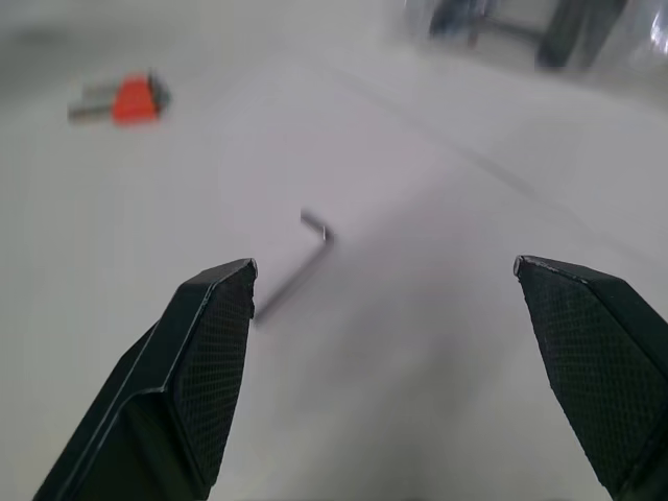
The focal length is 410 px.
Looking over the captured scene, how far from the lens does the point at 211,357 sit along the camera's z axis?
0.071 meters

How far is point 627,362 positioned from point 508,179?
229 millimetres

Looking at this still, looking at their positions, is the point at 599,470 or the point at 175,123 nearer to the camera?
the point at 599,470

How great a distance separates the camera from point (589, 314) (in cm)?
7.3

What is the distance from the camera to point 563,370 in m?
0.081

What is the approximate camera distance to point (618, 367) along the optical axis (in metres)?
0.065

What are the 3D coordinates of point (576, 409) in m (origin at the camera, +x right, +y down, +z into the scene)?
(0.046, 0.030, 0.077)

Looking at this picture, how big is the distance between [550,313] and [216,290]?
68mm

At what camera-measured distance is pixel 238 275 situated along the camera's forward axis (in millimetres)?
89

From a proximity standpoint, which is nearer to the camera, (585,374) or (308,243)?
(585,374)

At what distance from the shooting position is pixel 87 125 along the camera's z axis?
0.294 m

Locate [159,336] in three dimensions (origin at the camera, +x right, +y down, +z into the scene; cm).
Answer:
(-2.7, 1.4, 6.5)

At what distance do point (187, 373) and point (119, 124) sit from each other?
0.290 m

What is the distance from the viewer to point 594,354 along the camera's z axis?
7.1 centimetres

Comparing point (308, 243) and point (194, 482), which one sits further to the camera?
point (308, 243)

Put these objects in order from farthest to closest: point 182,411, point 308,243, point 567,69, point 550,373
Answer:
point 567,69, point 308,243, point 550,373, point 182,411

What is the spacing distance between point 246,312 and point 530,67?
0.353 meters

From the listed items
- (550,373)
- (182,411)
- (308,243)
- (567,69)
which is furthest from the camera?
(567,69)

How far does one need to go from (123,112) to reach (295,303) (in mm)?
205

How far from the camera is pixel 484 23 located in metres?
0.341

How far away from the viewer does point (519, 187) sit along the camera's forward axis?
0.873 ft

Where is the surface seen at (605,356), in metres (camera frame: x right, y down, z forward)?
(0.046, 0.018, 0.068)

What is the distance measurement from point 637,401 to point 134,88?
0.346 m
